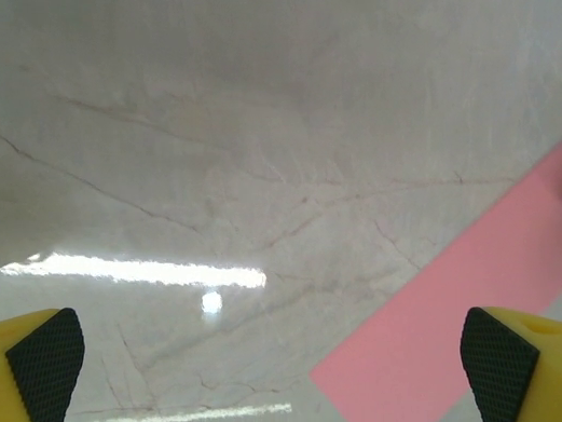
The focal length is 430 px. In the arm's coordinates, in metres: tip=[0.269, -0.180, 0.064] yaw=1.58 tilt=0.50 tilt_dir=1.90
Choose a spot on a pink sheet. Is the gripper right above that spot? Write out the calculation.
Pink sheet: at (396, 373)
Spot straight below the gripper: (200, 242)
Error right in the picture: about 0.091 m
Error up in the picture: about -0.092 m
Picture right, in the arm's axes = (cos(yaw), sin(yaw)) = (cos(1.58), sin(1.58)) = (-0.009, 1.000)
Picture up, in the arm's axes = (-sin(yaw), cos(yaw)) = (-1.000, -0.009)
Move = error right * picture right + error up * picture up = 0.091 * (-0.009, 1.000) + (-0.092) * (-1.000, -0.009) = (0.091, 0.092) m
New position = tip + move = (0.269, -0.180) + (0.091, 0.092) = (0.360, -0.088) m
Length of the move = sqrt(0.091^2 + 0.092^2) = 0.129 m
Lined up (within 0.02 m)? 0.129 >= 0.02, so no
